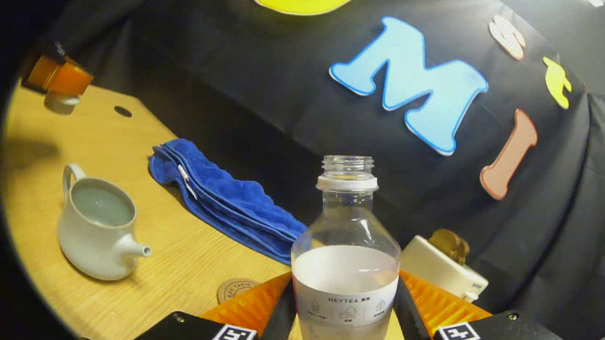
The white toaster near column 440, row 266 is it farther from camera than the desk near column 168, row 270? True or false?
True

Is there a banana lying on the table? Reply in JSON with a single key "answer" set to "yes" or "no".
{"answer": "no"}

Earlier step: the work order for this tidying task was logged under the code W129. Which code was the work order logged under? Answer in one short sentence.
The work order was logged under the code W129.

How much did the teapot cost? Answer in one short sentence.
I can't tell the teapot's price from the photo.

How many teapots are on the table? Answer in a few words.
One teapot

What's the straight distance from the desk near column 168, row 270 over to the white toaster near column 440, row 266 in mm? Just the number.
420

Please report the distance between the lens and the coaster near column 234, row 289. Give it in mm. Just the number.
208

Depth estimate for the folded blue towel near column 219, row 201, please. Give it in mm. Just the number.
338

